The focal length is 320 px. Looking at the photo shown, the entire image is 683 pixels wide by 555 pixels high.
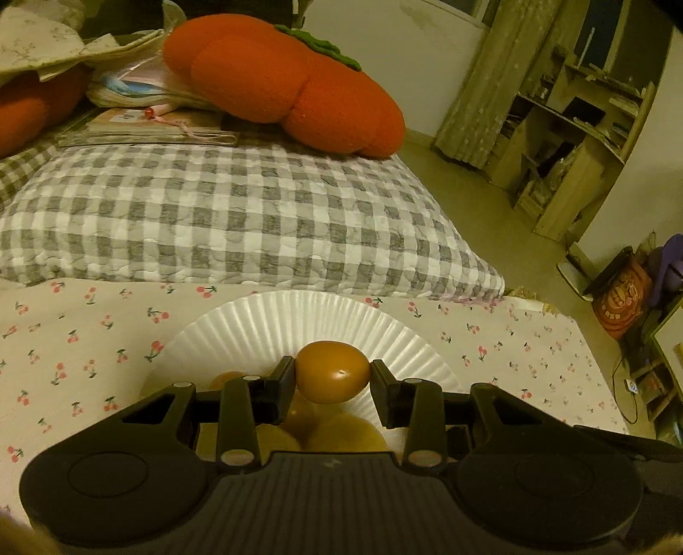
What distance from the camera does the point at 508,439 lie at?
60mm

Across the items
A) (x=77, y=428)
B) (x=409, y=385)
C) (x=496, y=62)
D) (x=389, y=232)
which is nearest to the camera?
(x=409, y=385)

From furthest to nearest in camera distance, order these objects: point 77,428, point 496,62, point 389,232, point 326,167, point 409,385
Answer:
point 496,62 → point 326,167 → point 389,232 → point 77,428 → point 409,385

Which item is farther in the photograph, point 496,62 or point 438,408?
point 496,62

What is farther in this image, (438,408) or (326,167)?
(326,167)

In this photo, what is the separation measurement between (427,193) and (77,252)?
1.316 feet

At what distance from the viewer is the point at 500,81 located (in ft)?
4.810

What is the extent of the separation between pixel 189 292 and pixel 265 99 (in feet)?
0.669

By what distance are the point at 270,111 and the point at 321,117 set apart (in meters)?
0.054

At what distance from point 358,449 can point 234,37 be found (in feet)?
1.282

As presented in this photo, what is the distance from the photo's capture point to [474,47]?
1492 mm

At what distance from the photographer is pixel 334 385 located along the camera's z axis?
0.132 m

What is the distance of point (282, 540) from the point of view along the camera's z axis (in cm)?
3.9

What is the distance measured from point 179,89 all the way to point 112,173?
0.197 meters

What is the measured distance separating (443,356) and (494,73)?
2034mm

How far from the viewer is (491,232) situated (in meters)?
1.386

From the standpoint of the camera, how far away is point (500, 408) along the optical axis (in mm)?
79

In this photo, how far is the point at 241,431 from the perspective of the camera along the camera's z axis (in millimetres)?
70

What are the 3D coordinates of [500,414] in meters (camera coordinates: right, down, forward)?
(0.049, 0.036, 0.078)

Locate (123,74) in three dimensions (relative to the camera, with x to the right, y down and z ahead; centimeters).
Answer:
(-30.4, -31.6, 30.5)

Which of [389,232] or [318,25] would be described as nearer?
[389,232]

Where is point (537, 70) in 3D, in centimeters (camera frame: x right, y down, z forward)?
(145.6, -156.9, 147.6)

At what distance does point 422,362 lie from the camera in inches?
8.59
